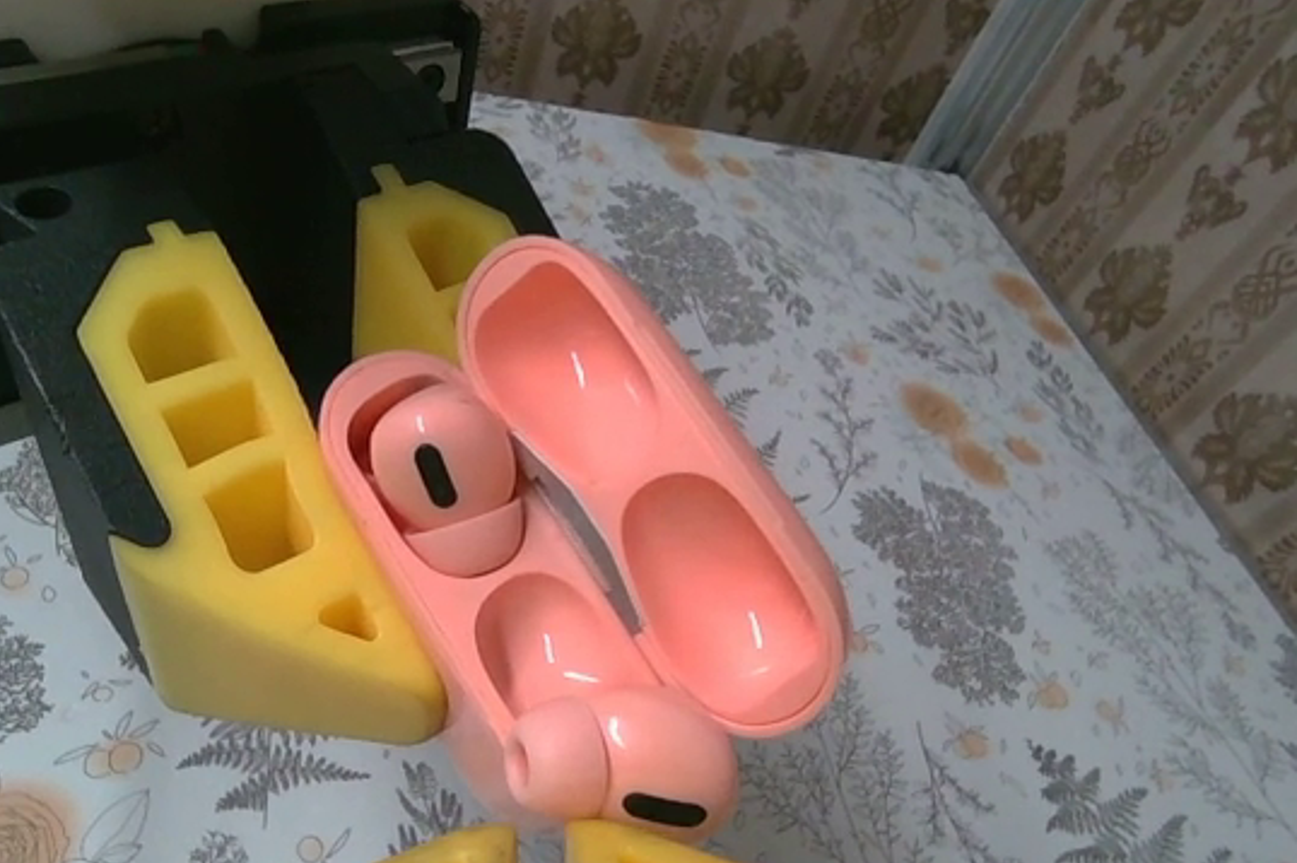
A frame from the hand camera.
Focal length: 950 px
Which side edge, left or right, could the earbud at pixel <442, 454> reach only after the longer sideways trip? right
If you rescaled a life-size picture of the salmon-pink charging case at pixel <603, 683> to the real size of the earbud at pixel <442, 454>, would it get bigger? no
